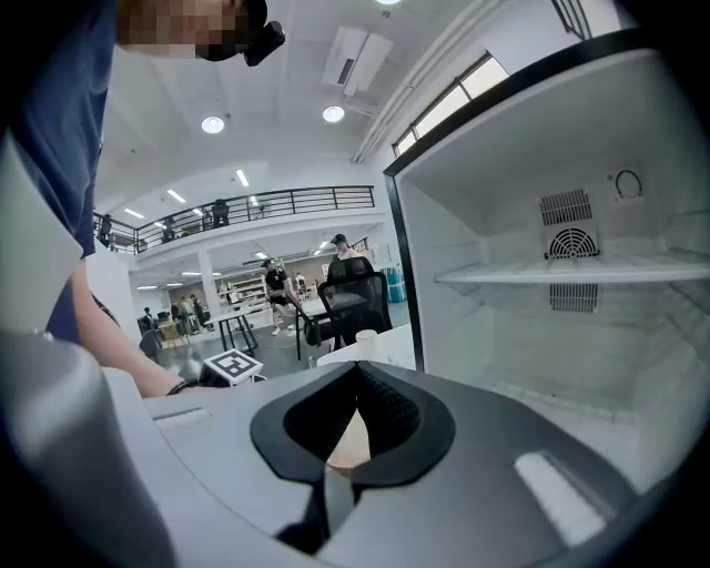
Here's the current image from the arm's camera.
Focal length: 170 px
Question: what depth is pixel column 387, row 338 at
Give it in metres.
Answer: Around 0.720 metres.

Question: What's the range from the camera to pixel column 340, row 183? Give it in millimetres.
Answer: Around 4392 millimetres.

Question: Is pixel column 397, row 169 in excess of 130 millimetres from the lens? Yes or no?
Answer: Yes.

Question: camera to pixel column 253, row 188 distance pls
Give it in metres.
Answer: Around 3.710 metres.

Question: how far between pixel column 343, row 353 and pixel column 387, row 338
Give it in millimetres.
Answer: Around 204 millimetres.

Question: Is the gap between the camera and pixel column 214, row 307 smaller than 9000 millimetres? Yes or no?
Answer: Yes.

